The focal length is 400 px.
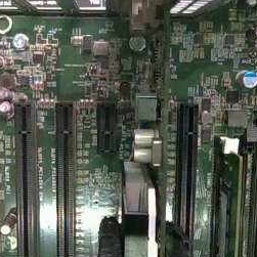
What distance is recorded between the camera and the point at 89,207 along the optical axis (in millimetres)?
213

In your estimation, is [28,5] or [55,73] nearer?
[28,5]

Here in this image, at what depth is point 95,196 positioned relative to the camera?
212 mm

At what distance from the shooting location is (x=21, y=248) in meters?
0.21

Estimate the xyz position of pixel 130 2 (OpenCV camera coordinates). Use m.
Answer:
(0.001, -0.053, 0.166)

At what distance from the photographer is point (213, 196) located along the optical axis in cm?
21.5

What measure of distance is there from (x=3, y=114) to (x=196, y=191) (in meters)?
0.11

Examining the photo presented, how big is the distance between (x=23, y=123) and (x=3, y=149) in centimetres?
1.7

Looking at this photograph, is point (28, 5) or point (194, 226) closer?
point (28, 5)

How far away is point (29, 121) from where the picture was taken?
0.20 meters

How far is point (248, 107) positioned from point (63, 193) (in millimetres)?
105

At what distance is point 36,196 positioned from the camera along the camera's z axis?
21.0 centimetres

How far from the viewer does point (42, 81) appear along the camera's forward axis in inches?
7.94

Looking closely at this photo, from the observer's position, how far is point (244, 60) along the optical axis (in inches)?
8.08

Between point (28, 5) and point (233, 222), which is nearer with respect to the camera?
point (28, 5)

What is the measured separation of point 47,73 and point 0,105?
0.03 metres

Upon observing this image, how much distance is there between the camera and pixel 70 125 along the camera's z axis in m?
0.20

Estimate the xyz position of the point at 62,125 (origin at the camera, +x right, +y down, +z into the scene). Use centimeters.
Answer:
(-3.3, -0.2, 20.5)

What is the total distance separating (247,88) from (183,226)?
0.259 feet

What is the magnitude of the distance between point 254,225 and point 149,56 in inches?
4.14

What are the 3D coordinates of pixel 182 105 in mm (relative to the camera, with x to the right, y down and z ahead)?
(27, -11, 204)
